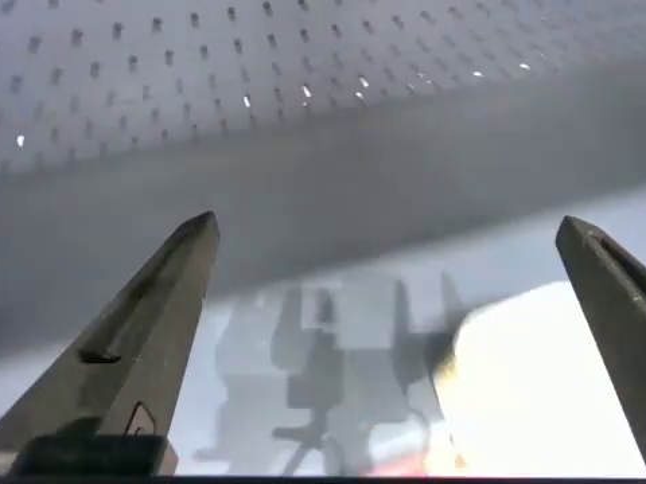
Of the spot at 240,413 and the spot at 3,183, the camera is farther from the spot at 3,183.
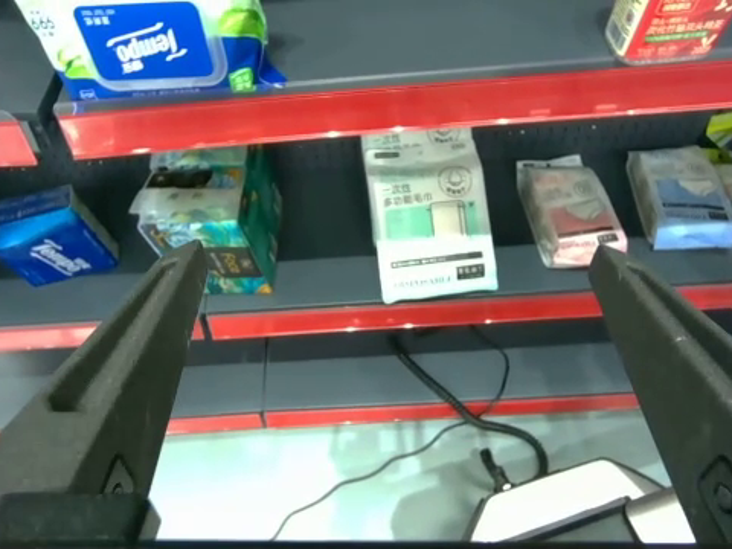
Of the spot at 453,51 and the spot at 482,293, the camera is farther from the spot at 482,293.
